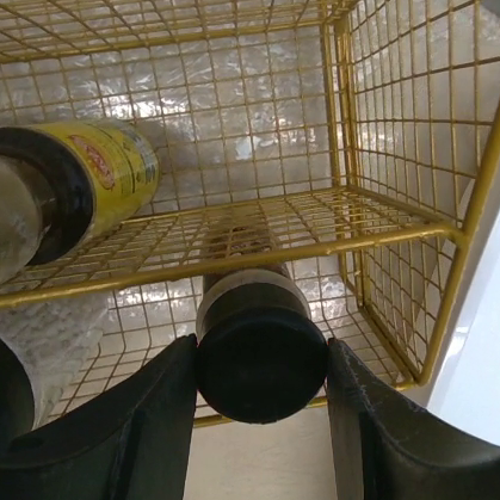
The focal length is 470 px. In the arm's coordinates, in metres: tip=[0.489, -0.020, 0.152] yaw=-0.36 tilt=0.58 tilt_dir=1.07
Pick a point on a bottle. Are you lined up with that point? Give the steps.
Bottle: at (261, 351)
Spot straight below the gripper: (261, 345)
Gap right in the image ≈ -0.001 m
Gap up in the image ≈ 0.007 m
Image right, in the arm's axes = (cos(yaw), sin(yaw)) = (cos(-0.36), sin(-0.36)) = (0.936, -0.352)
Image up, in the arm's axes = (-sin(yaw), cos(yaw)) = (0.352, 0.936)
Move = gap right * image right + gap up * image up = -0.001 * (0.936, -0.352) + 0.007 * (0.352, 0.936) = (0.002, 0.007) m
New position = tip + move = (0.489, -0.020) + (0.002, 0.007) = (0.491, -0.013) m
Distance to move = sqrt(0.002^2 + 0.007^2) = 0.007 m
Lined up (within 0.02 m)? 0.007 < 0.02, so yes
